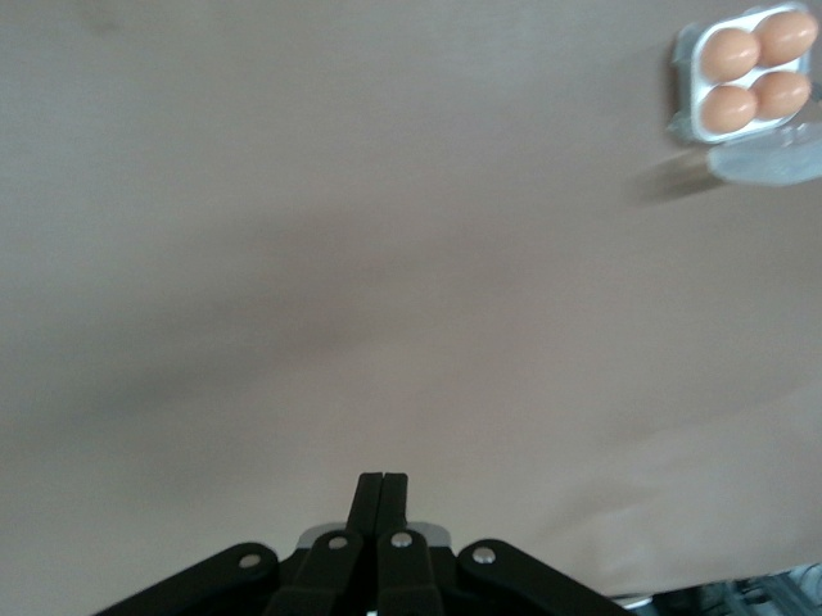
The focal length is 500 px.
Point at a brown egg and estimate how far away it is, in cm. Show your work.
Position in the image: (732, 48)
Endpoints: (701, 55), (759, 55)
Size in pixels = 759 - 701 = 58 px
Actual size ≈ 4.7 cm
Depth = focal length · actual size / size in pixels = 500 · 4.7 / 58 = 40.5 cm
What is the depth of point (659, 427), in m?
0.606
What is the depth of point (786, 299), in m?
0.557
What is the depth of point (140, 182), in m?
0.444
